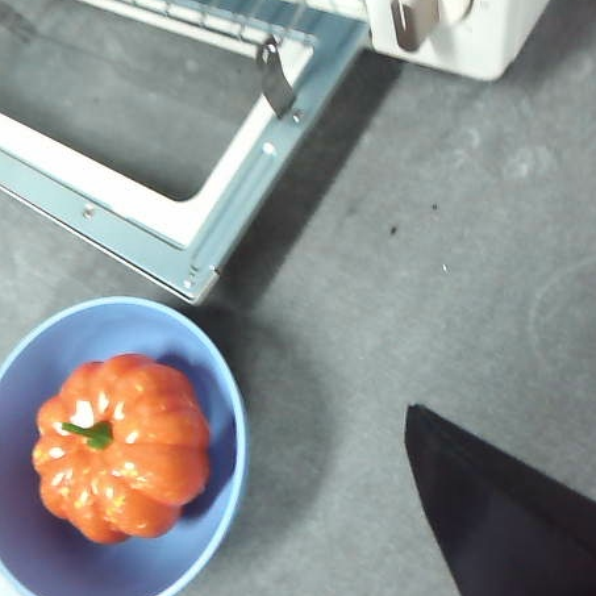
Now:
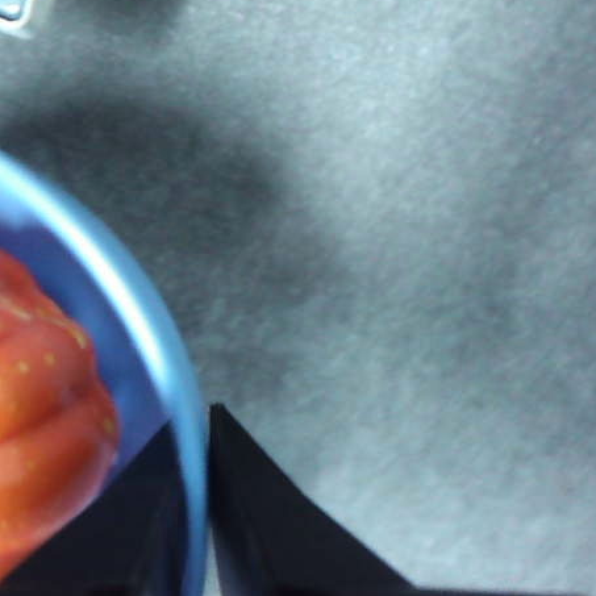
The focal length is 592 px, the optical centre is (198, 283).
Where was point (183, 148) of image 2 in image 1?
[249, 358]
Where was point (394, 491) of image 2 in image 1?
[322, 558]
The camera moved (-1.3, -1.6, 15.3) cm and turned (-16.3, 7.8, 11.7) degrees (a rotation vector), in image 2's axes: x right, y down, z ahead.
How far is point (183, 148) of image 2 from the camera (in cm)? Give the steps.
In image 1: (249, 358)
Lens distortion: small
With the camera's turn undone = (249, 358) rotated by (16.3, -7.8, -11.7) degrees = (165, 186)
Parallax in y = 186 - 148 = 38 px
Pixels from centre = 186 - 283 = -97 px
Depth = (focal length * move down - pixels from centre * move ahead) / parallax = (592 * (-1.6) - (-97) * 15.3) / 38 = (-947.2 - (-1484.1)) / 38 = 536.9 / 38 = 14.1 cm
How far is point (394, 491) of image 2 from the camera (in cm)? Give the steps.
In image 1: (322, 558)
Lens distortion: small
With the camera's turn undone = (322, 558) rotated by (16.3, -7.8, -11.7) degrees = (265, 351)
Parallax in y = 351 - 491 = -140 px
Pixels from centre = 351 - 283 = 68 px
Depth = (focal length * move down - pixels from centre * move ahead) / parallax = (592 * (-1.6) - 68 * 15.3) / (-140) = (-947.2 - 1040.4) / (-140) = -1987.6 / (-140) = 14.2 cm
